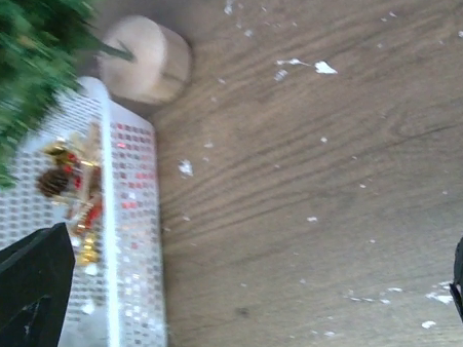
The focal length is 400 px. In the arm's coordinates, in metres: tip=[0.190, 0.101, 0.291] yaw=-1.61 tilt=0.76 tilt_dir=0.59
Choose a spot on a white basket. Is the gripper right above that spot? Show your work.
White basket: at (124, 329)
Going straight down, the gripper lands at: (441, 199)
Gap right in the picture ~ -0.275 m
Gap up in the picture ~ -0.127 m
Picture right, in the arm's axes = (cos(yaw), sin(yaw)) = (cos(-1.61), sin(-1.61)) = (-0.039, -0.999)
Picture up, in the arm's axes = (-sin(yaw), cos(yaw)) = (0.999, -0.039)
Move = gap right * picture right + gap up * picture up = -0.275 * (-0.039, -0.999) + (-0.127) * (0.999, -0.039) = (-0.116, 0.280) m
Goal = tip + move = (0.190, 0.101) + (-0.116, 0.280) = (0.074, 0.381) m
Distance to move = sqrt((-0.116)**2 + 0.280**2) = 0.303 m
Lined up (within 0.02 m)? 0.303 >= 0.02, so no
